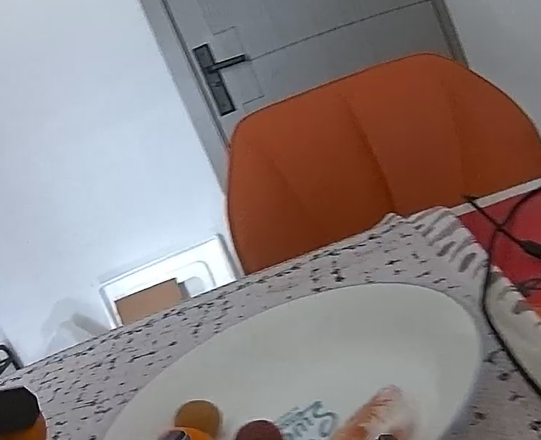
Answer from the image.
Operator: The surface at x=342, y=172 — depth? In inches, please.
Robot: It's roughly 31.4 inches from the lens.
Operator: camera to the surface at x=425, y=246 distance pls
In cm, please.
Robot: It's about 43.6 centimeters away.
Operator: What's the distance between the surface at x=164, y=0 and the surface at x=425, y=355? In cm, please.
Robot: About 161.5 centimeters, straight-line.
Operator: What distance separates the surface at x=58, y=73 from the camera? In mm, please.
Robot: The depth is 1687 millimeters.
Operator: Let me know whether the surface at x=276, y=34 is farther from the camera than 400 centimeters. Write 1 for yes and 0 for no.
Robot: 0
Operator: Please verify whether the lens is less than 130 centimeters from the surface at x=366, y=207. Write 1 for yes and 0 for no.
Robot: 1
